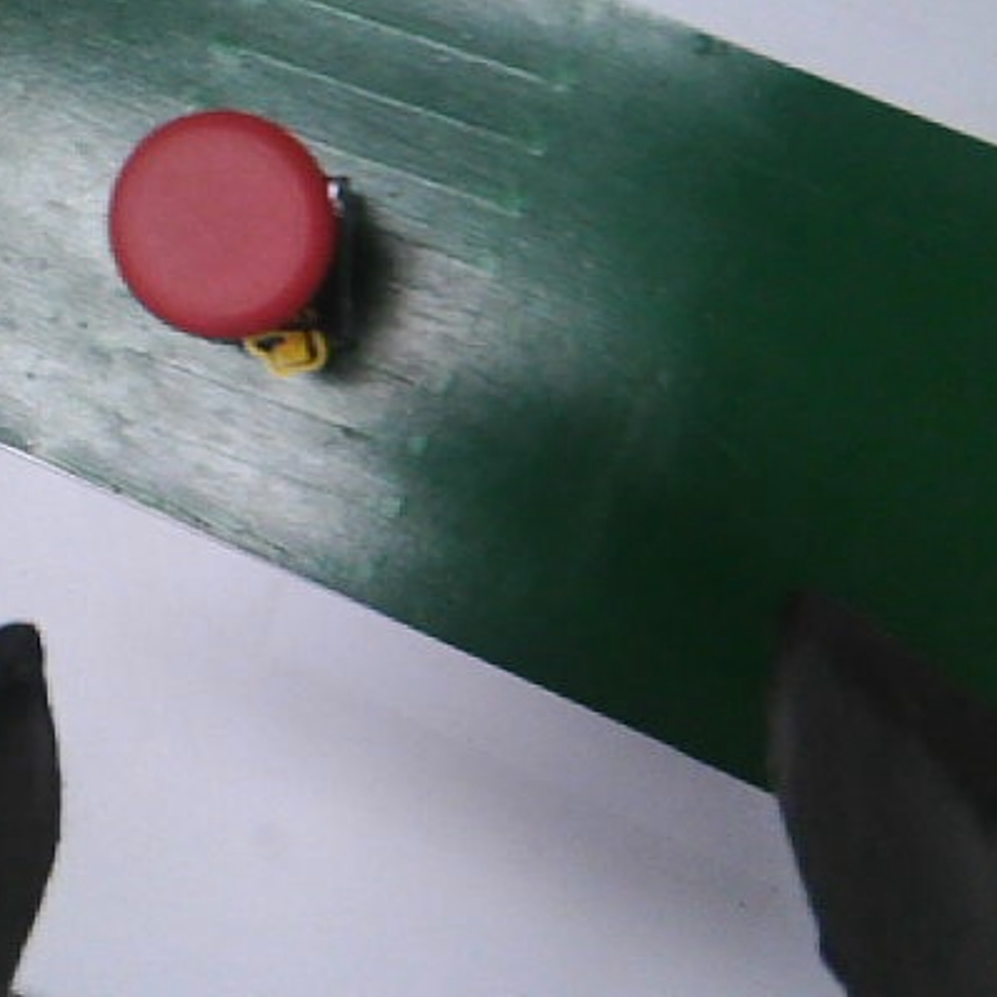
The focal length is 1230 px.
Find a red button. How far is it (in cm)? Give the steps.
Pixel: (221, 221)
Edges: (223, 111), (223, 338)
Apparent size = 338 − 111 = 227 px
Actual size ≈ 3.6 cm
Depth = focal length × actual size / apparent size = 1230 × 3.6 / 227 = 19.5 cm
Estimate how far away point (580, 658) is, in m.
0.268
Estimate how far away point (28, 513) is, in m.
0.350
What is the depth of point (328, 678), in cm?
34.3
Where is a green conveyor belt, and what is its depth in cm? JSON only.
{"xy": [725, 336], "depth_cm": 26.7}
